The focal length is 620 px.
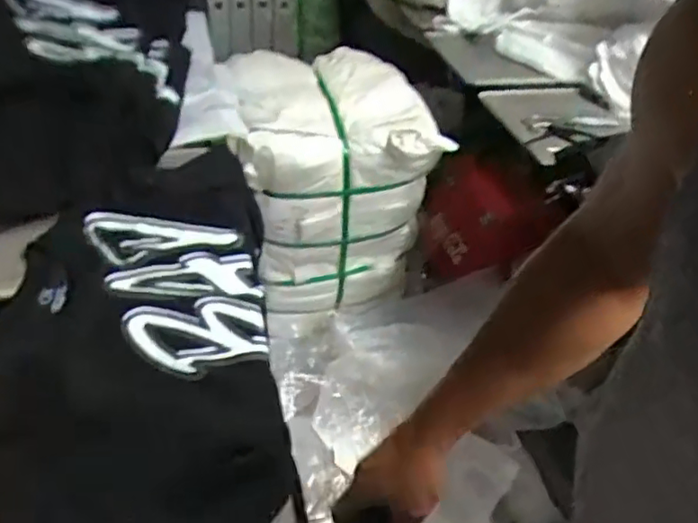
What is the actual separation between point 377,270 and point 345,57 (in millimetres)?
629

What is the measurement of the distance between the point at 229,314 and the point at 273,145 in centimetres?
68.3

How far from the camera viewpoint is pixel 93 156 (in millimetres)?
1142

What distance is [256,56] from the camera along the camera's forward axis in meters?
1.578

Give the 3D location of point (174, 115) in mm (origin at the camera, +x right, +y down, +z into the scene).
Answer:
(-361, -302, 1279)

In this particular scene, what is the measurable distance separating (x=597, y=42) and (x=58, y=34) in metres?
1.338

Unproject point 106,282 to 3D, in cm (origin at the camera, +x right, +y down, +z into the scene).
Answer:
(-33.7, 2.9, 86.2)

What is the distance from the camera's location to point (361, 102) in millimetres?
1669

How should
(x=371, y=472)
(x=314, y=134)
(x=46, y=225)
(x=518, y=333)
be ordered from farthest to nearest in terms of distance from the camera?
(x=314, y=134), (x=46, y=225), (x=371, y=472), (x=518, y=333)

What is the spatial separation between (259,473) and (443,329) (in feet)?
3.751

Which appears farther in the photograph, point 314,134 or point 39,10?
point 314,134

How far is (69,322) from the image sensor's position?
0.806 meters

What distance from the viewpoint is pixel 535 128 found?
1450mm

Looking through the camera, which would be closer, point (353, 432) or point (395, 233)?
point (353, 432)

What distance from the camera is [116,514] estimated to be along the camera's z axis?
59.4cm

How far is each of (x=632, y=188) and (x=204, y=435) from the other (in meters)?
0.496

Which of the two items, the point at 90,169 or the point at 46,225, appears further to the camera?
the point at 90,169

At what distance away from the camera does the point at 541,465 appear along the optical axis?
4.027ft

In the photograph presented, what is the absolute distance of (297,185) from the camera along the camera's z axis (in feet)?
5.002

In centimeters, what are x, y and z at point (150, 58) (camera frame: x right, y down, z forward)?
(-38.8, -39.7, 121.2)

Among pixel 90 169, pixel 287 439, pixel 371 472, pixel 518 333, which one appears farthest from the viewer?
pixel 90 169

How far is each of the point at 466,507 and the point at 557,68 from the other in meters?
1.206

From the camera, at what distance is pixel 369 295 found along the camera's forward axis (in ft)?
6.189
